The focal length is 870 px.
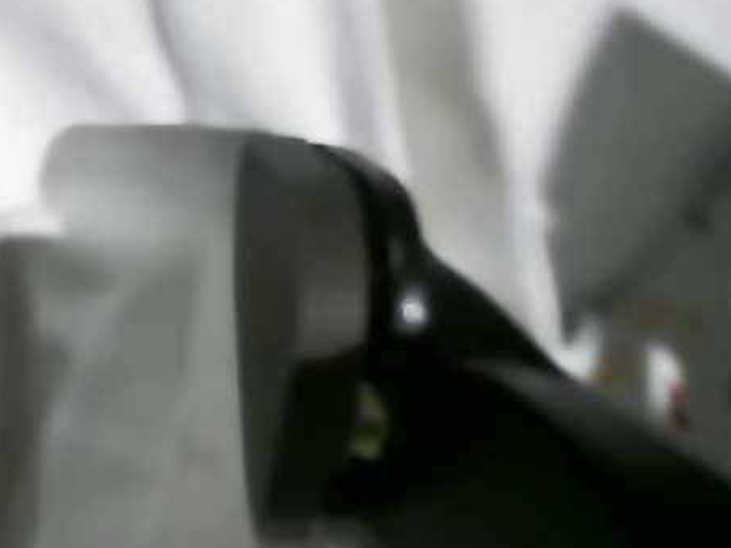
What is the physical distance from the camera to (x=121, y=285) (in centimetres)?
14.6

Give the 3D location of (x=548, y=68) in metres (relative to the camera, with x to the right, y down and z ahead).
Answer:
(0.036, -0.043, 0.199)

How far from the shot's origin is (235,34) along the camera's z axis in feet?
0.524

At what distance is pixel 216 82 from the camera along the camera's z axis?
0.517ft

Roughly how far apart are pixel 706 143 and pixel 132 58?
13.5 centimetres

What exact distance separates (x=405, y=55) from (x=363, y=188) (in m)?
0.095

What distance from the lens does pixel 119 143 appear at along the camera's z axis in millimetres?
147

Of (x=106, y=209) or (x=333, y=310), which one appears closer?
(x=333, y=310)

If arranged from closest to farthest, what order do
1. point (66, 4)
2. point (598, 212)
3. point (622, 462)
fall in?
point (622, 462)
point (66, 4)
point (598, 212)

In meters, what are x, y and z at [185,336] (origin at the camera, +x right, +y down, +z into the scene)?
(-0.032, 0.011, 0.151)

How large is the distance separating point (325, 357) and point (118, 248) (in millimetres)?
72

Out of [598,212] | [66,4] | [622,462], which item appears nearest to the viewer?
[622,462]

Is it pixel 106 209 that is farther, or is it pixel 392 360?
pixel 106 209

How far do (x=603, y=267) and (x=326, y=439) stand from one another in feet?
0.412

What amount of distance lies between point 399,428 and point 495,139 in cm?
11.3

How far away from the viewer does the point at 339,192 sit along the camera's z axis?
0.300 ft

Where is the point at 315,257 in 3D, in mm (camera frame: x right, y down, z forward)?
(-5, -2, 87)

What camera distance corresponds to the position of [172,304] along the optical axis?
0.150m

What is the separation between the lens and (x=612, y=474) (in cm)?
7.0

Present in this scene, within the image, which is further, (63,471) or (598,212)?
(598,212)

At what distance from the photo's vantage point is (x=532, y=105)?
0.197 m

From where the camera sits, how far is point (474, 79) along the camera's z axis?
0.189 metres

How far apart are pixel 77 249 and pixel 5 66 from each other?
0.034 metres
